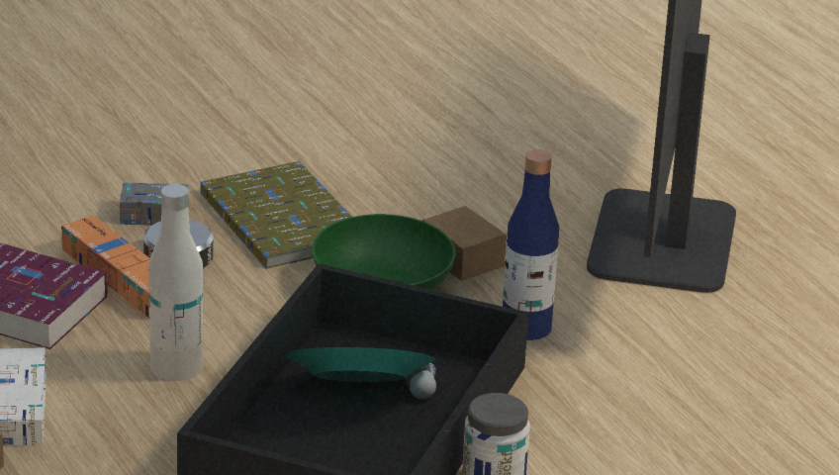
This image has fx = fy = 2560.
Tell me the distance from the viewpoint to the bulb at [423, 382]. Tell me briefly.
Somewhere near 2.87 metres.
From where this photo was taken, how far away is the point at [670, 257]? Tell me briefly.
Maybe 3.16 metres.
distance from camera to the bottle at [175, 293]? Answer in a sentence.
I'd estimate 2.84 metres.
Calculate the distance from the bottle at [175, 293] to the plate at [359, 363]. Tell me briefly.
Looks like 0.22 metres.
What's the distance between the bulb at [423, 382] and the box at [110, 258]? Answer in a sentence.
That's roughly 0.44 metres.
Quick one: depth of the box at [110, 258]? Answer in a sentence.
I'd estimate 3.06 metres.
Work out how far the point at [768, 280] is from the point at [670, 257]. Tell me briefly.
0.12 metres
